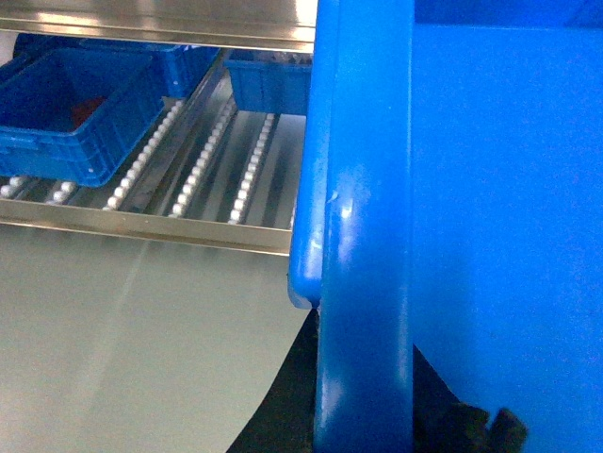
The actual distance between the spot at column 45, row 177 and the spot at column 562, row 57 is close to 44.1 inches.
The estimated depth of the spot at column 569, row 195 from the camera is 9.0 inches.
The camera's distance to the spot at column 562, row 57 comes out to 10.0 inches.
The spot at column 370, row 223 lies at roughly 2.6 inches from the camera.
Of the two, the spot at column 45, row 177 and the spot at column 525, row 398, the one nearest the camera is the spot at column 525, row 398.
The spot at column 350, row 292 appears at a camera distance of 2.5 inches.
